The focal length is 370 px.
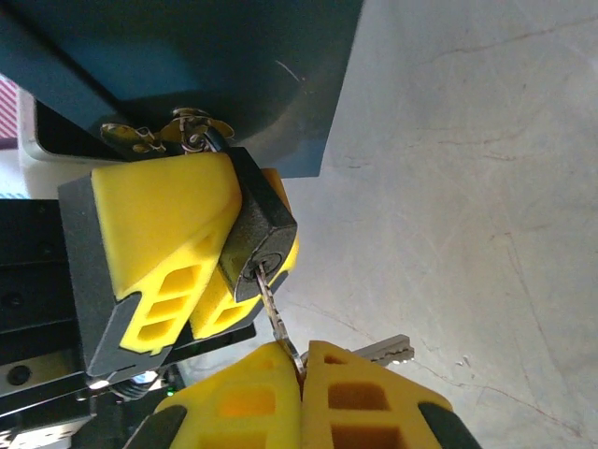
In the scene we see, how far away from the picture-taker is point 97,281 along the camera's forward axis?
0.092 m

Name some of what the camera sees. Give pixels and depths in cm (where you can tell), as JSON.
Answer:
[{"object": "key", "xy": [269, 297]}, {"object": "padlock", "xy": [257, 224], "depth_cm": 9.3}]

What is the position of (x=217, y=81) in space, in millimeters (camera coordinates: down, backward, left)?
(-41, -103, 22)

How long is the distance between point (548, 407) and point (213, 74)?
0.137 meters

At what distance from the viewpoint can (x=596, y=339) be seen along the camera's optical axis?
0.097 m

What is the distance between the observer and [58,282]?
129 millimetres

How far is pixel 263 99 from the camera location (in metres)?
0.119

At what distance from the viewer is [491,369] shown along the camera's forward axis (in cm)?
12.3

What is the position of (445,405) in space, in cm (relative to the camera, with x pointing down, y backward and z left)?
(3.1, -6.2, -2.6)

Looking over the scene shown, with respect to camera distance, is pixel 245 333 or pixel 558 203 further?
pixel 245 333

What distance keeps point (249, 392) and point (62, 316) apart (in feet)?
0.296

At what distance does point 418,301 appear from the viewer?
149 millimetres

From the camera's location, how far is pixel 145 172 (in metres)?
0.092

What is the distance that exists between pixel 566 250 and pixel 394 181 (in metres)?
0.069

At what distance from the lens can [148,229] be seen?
0.087m

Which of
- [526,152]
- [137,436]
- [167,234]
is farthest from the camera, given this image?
[526,152]

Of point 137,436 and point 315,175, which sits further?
point 315,175

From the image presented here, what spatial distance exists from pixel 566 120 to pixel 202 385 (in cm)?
11.5
